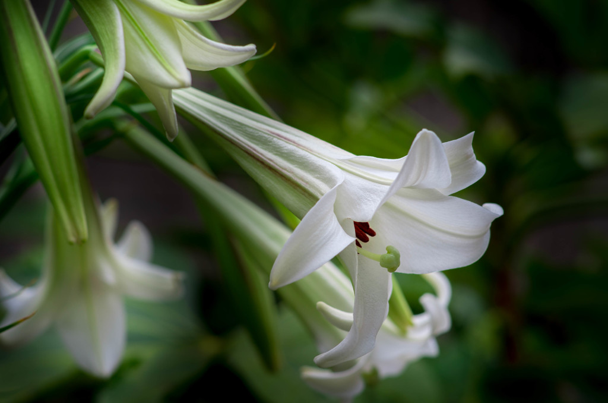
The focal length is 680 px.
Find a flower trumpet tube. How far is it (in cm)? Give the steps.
Pixel: (357, 207)
Edges: (174, 100), (474, 261)
Span in the image = sqrt((474 - 174)^2 + (261 - 100)^2) = 340 px
Actual span: about 15.5 cm
Depth = focal length * actual span / span in the image = 680 * 15.5 / 340 = 31.0 cm
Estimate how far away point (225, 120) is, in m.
0.326
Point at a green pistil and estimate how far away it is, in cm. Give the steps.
Pixel: (384, 258)
Edges: (357, 250), (400, 261)
Span in the image = sqrt((400 - 357)^2 + (261 - 250)^2) = 44 px
Actual span: about 2.0 cm
Depth = focal length * actual span / span in the image = 680 * 2.0 / 44 = 30.9 cm
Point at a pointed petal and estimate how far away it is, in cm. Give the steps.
Pixel: (433, 230)
Edges: (370, 223), (488, 236)
Span in the image = sqrt((488 - 370)^2 + (236 - 223)^2) = 119 px
Actual span: about 5.7 cm
Depth = focal length * actual span / span in the image = 680 * 5.7 / 119 = 32.6 cm
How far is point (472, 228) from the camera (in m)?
0.310
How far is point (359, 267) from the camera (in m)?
0.312
